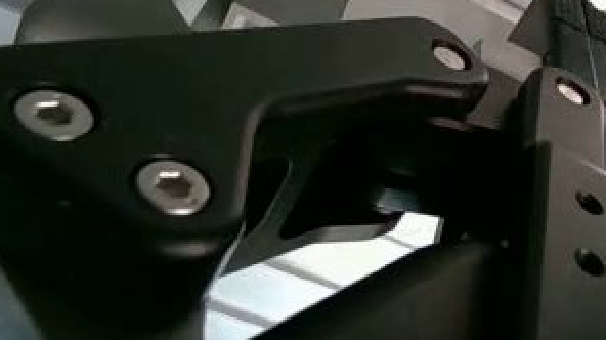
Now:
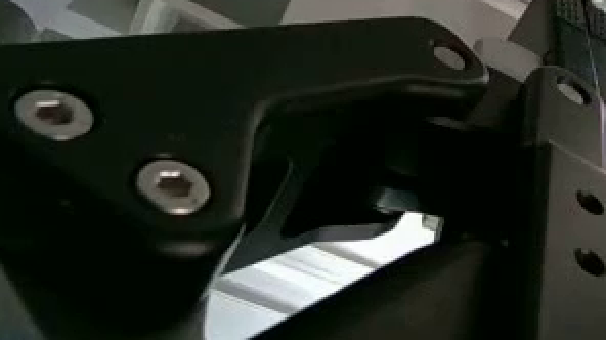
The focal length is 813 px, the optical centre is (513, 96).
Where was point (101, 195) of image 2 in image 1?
on the gripper
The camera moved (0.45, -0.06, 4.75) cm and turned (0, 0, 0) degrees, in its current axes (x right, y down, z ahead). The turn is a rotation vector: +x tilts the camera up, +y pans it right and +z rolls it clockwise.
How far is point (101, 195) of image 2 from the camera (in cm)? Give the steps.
Same point in image 1: it moves with the camera, so can't triangulate
Depth ≈ 6.7 cm
